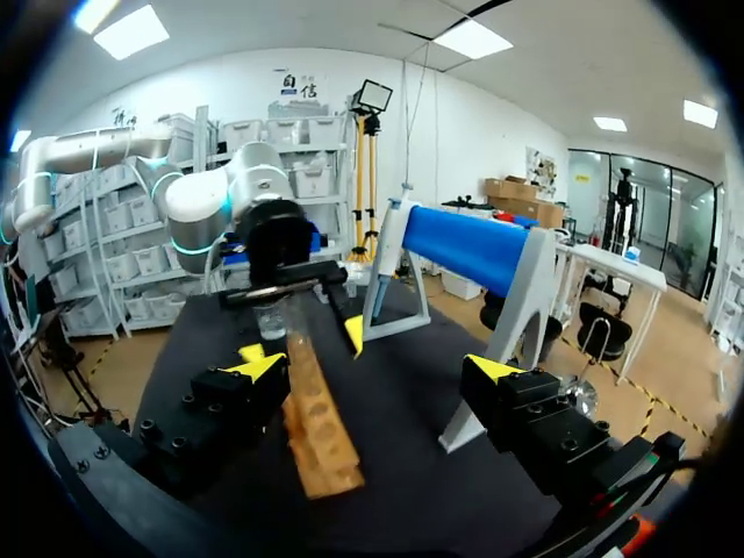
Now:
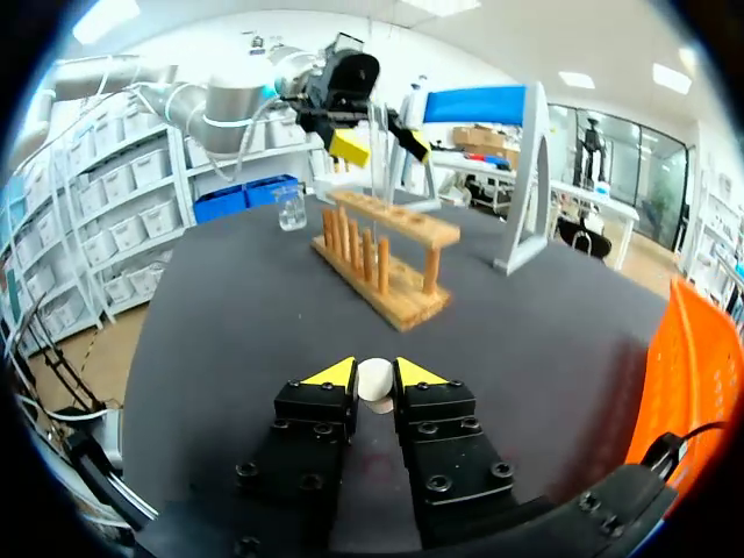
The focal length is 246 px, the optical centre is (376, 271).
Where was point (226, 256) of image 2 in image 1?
[207, 359]
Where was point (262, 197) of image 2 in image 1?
hidden
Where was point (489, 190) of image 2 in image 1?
hidden
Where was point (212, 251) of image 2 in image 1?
[198, 346]
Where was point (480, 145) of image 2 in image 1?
[511, 199]
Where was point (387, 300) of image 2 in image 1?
[303, 474]
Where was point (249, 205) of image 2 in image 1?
hidden
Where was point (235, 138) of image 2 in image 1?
[202, 261]
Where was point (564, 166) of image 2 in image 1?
[596, 216]
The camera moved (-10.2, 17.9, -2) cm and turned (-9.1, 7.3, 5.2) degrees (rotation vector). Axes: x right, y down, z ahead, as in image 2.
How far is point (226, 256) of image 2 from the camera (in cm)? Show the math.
In image 1: (207, 359)
Lens distortion: too large to triangulate
Depth ≈ 38.8 cm
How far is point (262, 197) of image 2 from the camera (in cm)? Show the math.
In image 1: hidden, so can't triangulate
Depth ≈ 160.9 cm
